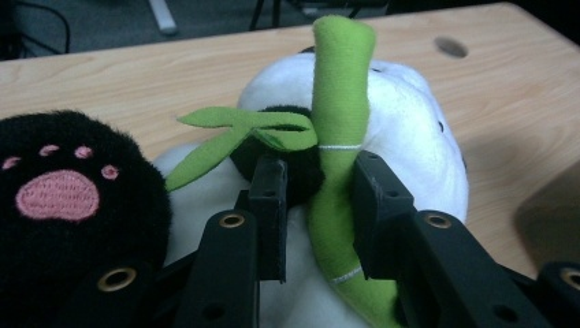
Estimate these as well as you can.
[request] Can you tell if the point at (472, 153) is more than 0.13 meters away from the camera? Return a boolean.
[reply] true
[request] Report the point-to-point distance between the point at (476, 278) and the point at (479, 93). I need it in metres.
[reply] 0.380 meters
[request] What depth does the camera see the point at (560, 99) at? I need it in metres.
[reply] 0.383 meters
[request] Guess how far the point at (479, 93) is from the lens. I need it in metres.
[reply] 0.360 meters
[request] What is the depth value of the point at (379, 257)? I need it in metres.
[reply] 0.078 meters
